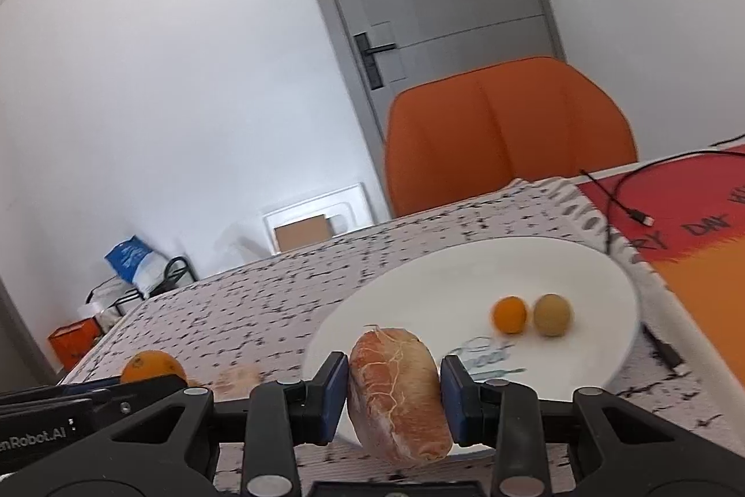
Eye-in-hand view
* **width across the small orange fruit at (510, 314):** 0.025 meters
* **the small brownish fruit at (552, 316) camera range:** 0.247 meters
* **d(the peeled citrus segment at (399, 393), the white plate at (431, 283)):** 0.214 meters
